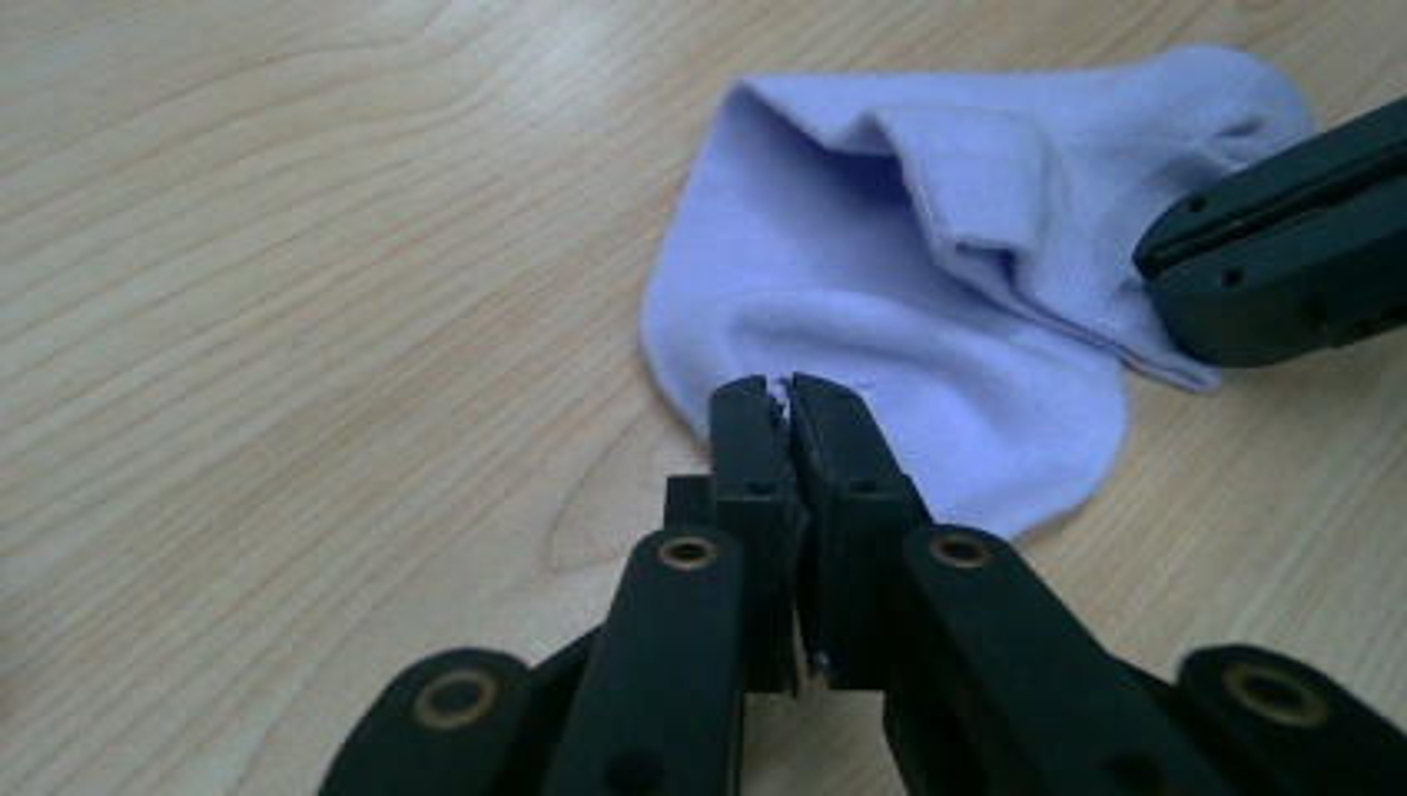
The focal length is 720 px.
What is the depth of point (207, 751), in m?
0.093
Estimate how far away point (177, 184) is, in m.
0.138
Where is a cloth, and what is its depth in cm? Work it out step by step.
Position in the image: (990, 286)
Opposite edges: (705, 146), (1148, 306)
Apparent size = √((1148 - 705)² + (306 - 146)²) = 471 px
True size ≈ 8.6 cm
Distance = focal length × true size / apparent size = 720 × 8.6 / 471 = 13.1 cm
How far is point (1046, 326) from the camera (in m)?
0.125
